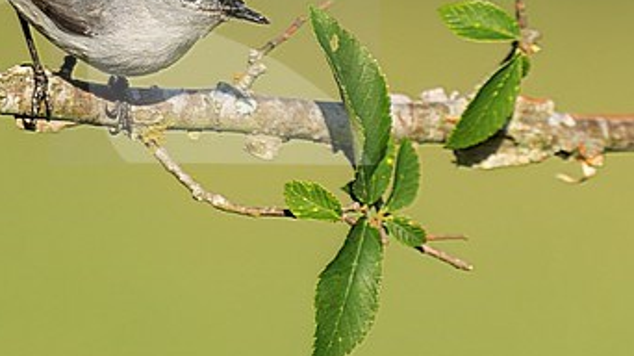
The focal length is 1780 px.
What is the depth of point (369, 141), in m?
0.346
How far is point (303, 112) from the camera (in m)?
0.370
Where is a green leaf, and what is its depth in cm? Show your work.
Position in the image: (358, 99)
Opposite edges: (329, 13), (379, 197)
Apparent size = sqrt((379 - 329)**2 + (197 - 13)**2) = 191 px
True size ~ 3.6 cm
Distance from the camera = focal length * true size / apparent size = 1780 * 3.6 / 191 = 33.5 cm
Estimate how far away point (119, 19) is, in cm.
40.0
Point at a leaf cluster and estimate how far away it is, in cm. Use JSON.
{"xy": [364, 193], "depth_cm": 34.8}
